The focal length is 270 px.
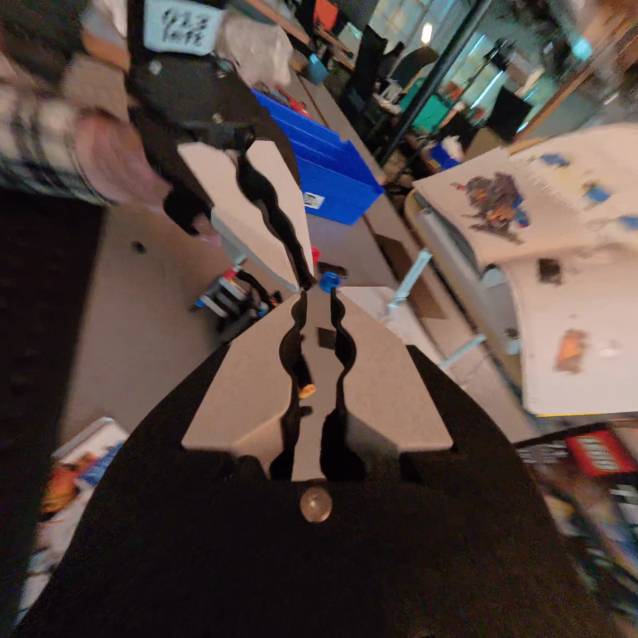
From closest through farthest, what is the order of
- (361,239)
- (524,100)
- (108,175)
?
(108,175) < (361,239) < (524,100)

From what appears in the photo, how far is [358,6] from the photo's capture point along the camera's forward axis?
16.361 ft

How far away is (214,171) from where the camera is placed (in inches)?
6.06

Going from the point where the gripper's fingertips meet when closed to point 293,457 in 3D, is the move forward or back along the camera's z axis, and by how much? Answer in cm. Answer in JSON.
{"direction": "forward", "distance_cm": 11.7}

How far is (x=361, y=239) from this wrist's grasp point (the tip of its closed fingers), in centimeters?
50.0

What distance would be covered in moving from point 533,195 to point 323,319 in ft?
1.00

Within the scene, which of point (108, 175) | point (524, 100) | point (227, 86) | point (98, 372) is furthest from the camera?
point (524, 100)

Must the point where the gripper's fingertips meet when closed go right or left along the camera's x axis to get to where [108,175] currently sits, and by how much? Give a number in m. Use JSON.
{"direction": "left", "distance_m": 0.168}

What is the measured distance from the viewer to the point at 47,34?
47.7 centimetres

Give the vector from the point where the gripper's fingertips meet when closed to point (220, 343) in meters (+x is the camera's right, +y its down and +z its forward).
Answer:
(-0.113, 0.043, 0.151)

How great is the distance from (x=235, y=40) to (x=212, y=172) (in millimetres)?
843

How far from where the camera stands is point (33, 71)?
46.2cm

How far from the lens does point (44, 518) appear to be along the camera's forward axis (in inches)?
6.89

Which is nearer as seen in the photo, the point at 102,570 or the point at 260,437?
the point at 102,570

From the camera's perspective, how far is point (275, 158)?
17.6 centimetres

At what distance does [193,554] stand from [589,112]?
26.075ft

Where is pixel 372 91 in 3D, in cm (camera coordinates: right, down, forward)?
(43.5, -182.8, 215.4)

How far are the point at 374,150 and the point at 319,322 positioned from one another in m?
2.63

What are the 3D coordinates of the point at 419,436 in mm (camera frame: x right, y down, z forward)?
(25, 29, 65)

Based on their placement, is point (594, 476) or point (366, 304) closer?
point (594, 476)

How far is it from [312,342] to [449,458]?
1.022 feet

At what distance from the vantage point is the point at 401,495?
0.05 meters

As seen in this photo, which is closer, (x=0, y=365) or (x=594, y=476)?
(x=0, y=365)

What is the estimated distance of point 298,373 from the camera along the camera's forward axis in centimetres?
26.0

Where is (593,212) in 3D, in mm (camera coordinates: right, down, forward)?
(319, -124, 310)

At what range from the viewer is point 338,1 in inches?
187.43

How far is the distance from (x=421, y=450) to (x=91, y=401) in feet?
0.87
